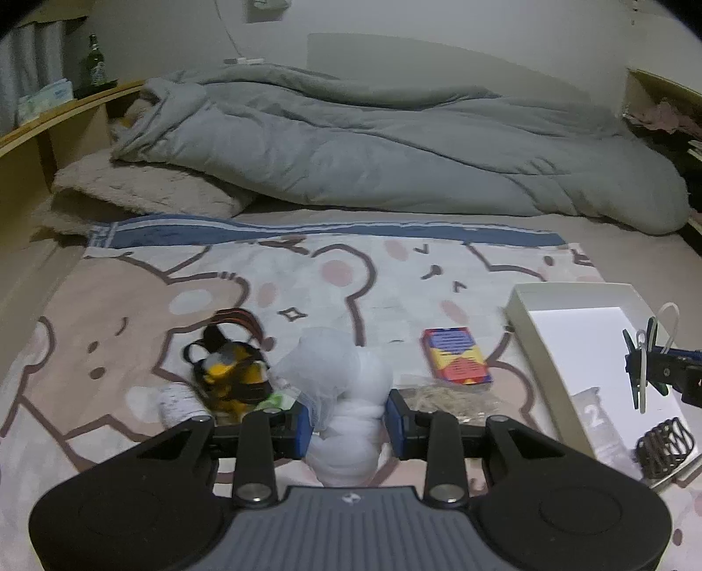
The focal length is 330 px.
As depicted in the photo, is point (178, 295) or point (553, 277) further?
point (553, 277)

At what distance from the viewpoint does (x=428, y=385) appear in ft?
1.11

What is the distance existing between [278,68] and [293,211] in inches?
17.52

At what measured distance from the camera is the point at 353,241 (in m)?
0.49

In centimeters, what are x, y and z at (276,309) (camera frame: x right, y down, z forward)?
(-9.7, -1.3, 42.1)

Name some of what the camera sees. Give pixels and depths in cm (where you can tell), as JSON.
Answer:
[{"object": "clear sachet", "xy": [594, 413]}, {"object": "tray", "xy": [526, 316], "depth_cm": 37.4}, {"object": "bear-print blanket", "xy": [131, 308], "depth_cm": 39.9}, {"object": "grey duvet", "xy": [394, 153], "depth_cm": 63.2}, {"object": "small white roll", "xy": [177, 402], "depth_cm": 28.2}]

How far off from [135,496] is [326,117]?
79.7cm

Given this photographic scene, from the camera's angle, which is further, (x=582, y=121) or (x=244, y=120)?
(x=582, y=121)

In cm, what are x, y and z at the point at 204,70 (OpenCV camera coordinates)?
(-39.0, -66.5, 62.0)

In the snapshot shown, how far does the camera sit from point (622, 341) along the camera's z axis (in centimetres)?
38.9

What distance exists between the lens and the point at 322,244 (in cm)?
49.0

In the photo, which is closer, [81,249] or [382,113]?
[81,249]

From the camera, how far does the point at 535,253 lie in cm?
53.0

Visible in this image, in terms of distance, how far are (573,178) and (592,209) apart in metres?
0.12

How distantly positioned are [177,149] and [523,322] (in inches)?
25.07

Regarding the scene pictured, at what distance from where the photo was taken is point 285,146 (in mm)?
582

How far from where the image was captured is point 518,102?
31.46 inches

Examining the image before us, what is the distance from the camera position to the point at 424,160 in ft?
2.08
